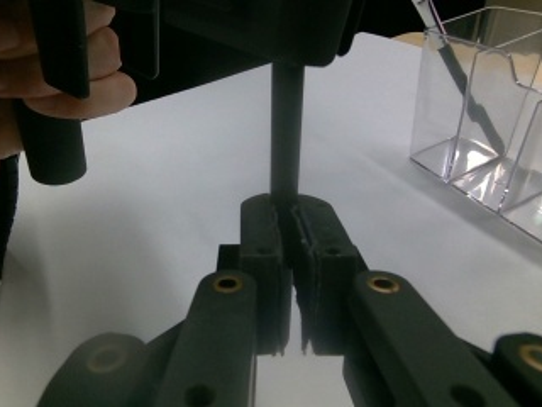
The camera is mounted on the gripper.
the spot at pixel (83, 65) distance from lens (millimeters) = 97
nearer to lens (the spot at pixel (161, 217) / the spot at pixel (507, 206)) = spot at pixel (507, 206)
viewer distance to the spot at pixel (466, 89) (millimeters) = 228
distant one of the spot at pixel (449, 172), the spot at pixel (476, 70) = spot at pixel (449, 172)
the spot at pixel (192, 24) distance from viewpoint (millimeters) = 79
